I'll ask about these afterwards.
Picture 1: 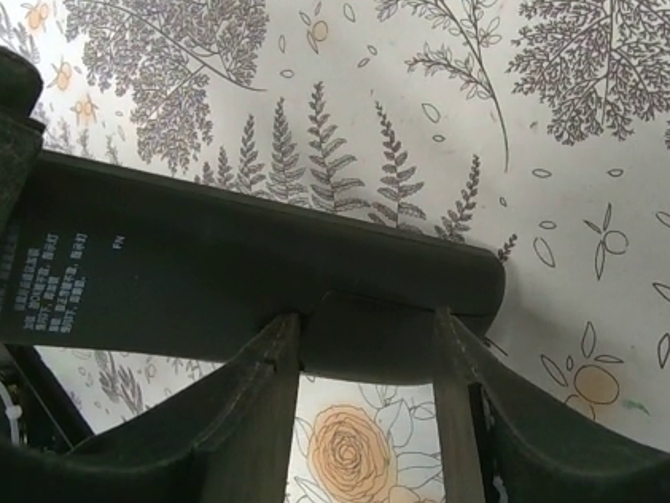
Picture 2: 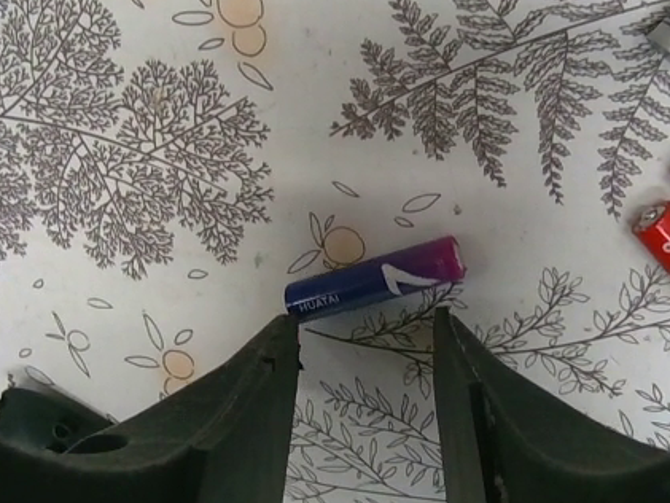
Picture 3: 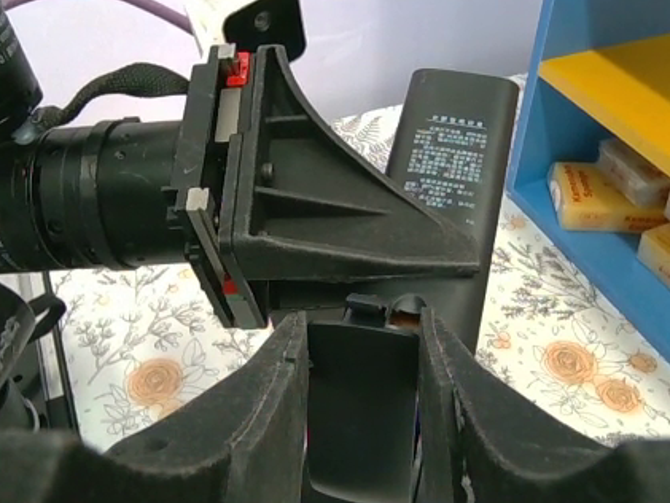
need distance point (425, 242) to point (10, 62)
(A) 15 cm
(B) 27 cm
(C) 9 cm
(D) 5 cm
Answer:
A
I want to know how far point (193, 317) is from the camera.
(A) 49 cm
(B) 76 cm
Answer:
A
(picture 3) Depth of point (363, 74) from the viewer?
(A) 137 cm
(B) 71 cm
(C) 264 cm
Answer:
B
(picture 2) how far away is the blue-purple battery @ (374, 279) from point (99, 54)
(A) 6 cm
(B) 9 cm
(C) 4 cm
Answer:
B
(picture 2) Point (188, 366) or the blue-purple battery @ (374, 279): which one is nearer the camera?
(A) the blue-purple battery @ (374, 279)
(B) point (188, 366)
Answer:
A
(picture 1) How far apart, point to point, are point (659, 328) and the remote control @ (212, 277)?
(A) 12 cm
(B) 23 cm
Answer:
A
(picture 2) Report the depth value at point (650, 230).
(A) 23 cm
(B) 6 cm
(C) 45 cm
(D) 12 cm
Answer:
D
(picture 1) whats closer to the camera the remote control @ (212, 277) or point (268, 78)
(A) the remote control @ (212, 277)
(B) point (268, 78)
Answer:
A
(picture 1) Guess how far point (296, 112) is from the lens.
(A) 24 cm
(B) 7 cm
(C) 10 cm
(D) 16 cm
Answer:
A
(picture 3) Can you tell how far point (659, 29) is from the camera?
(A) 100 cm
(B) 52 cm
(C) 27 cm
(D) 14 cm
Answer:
B
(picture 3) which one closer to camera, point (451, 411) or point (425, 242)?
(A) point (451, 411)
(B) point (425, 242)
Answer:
A
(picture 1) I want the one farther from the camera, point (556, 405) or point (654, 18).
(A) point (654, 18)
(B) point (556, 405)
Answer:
A
